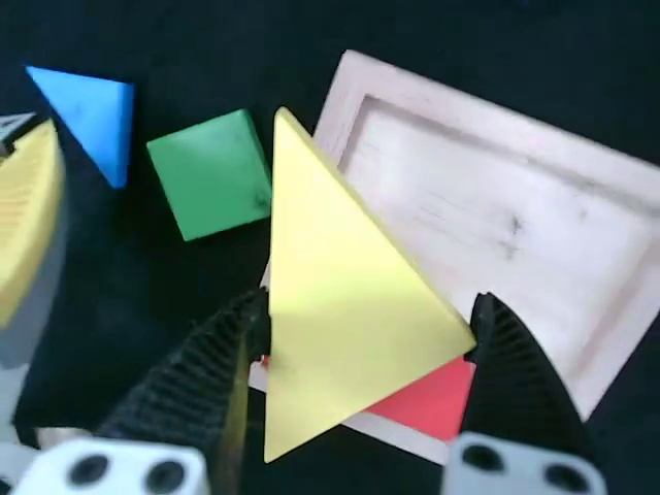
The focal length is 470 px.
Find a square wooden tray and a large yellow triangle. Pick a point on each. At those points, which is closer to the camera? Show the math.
Square wooden tray: at (495, 206), depth ≈ 15.0 cm
Large yellow triangle: at (340, 309), depth ≈ 11.7 cm
Compare the depths: 11.7 < 15.0
Closer to the camera: large yellow triangle
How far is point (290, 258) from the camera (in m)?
0.114
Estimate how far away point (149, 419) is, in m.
0.083
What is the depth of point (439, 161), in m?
0.148
